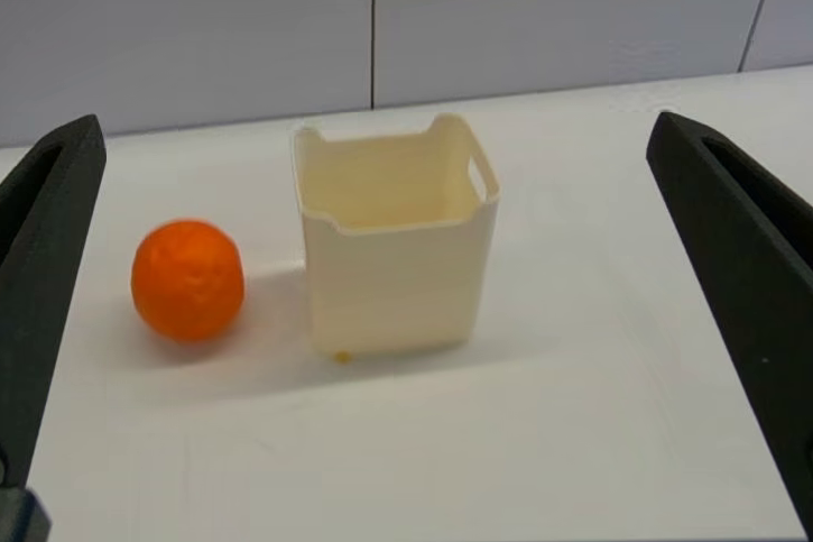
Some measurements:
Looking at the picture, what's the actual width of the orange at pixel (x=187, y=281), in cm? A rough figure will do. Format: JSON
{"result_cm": 7}
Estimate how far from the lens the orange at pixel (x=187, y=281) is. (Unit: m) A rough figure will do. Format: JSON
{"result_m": 0.45}
